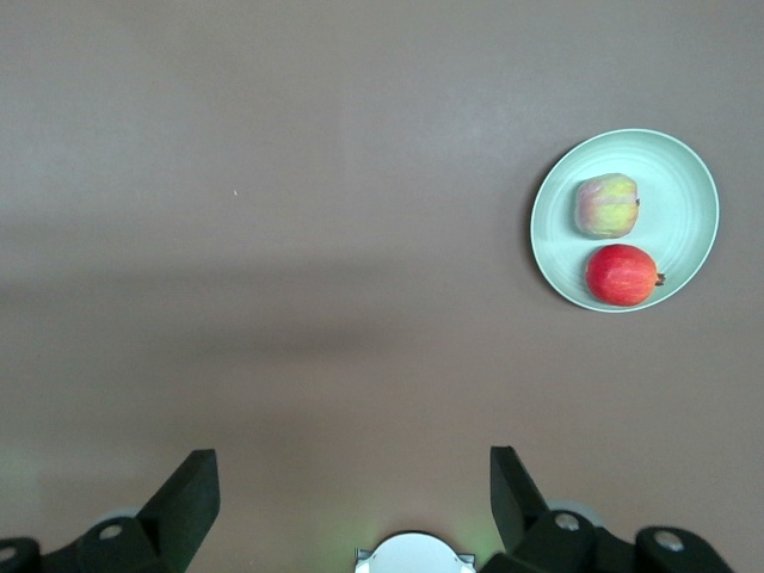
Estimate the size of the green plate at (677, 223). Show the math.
Real size ≈ 22.6 cm
Edge pixels: (531, 220), (718, 220)
Apparent size = 718 − 531 = 187 px
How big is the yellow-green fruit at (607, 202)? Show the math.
Real size ≈ 7.2 cm
Edge pixels: (607, 174), (607, 238)
Apparent size = 238 − 174 = 64 px
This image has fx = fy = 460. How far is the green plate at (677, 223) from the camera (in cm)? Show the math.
Depth = focal length × real size ÷ apparent size = 460 × 22.6 ÷ 187 = 55.6 cm
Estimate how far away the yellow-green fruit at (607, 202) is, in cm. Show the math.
Depth = focal length × real size ÷ apparent size = 460 × 7.2 ÷ 64 = 51.8 cm
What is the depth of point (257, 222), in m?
0.621
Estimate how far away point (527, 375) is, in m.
0.643
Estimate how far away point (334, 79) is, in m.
0.575
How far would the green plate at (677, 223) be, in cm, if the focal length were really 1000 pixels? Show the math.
Depth = focal length × real size ÷ apparent size = 1000 × 22.6 ÷ 187 = 120.9 cm
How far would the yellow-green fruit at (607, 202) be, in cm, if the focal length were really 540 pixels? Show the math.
Depth = focal length × real size ÷ apparent size = 540 × 7.2 ÷ 64 = 60.8 cm
